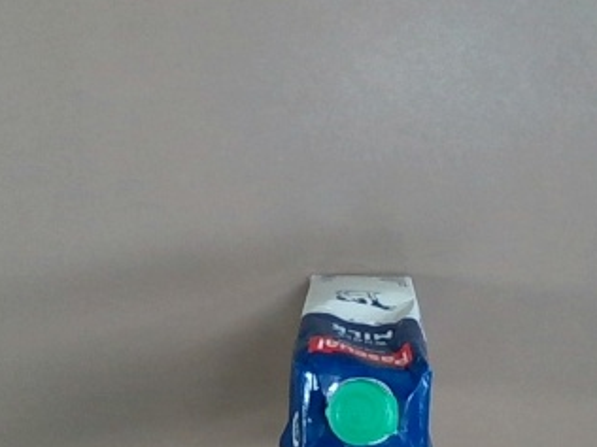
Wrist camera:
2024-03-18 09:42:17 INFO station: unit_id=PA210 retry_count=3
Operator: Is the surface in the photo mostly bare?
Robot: Yes, mostly bare
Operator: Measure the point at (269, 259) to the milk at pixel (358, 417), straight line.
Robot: Around 0.221 m, point to point.
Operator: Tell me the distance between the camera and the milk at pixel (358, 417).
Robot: The milk at pixel (358, 417) sits about 0.342 m away.
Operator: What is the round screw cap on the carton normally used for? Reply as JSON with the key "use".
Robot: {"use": "closing the carton and opening it to pour"}
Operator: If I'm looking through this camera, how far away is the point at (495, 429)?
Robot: The point at (495, 429) sits about 0.549 m away.
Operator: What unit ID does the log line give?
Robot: The unit ID in the log line is PA210.
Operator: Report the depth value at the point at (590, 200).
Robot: It's 0.527 m away.
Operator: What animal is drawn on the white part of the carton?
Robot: A cow
